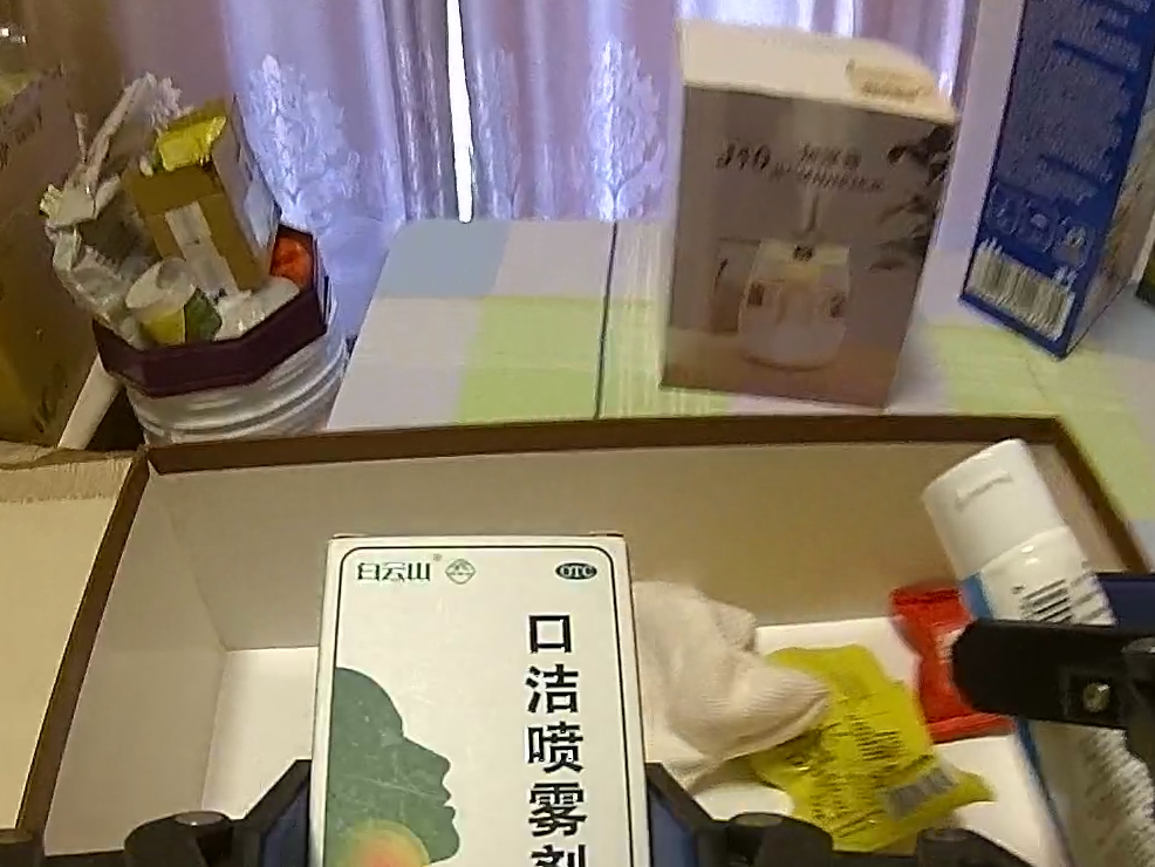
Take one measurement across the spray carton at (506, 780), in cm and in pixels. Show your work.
Actual span ~ 4.7 cm
Edges: (311, 782), (644, 780)
Span in pixels = sqrt((644 - 311)**2 + (782 - 780)**2) = 333 px
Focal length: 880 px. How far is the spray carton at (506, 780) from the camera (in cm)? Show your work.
Depth = focal length * actual span / span in pixels = 880 * 4.7 / 333 = 12.4 cm
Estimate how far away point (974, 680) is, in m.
0.15
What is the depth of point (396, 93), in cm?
126.0
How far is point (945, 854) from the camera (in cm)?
7.9
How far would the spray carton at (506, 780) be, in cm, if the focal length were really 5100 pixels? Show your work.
Depth = focal length * actual span / span in pixels = 5100 * 4.7 / 333 = 72.0 cm
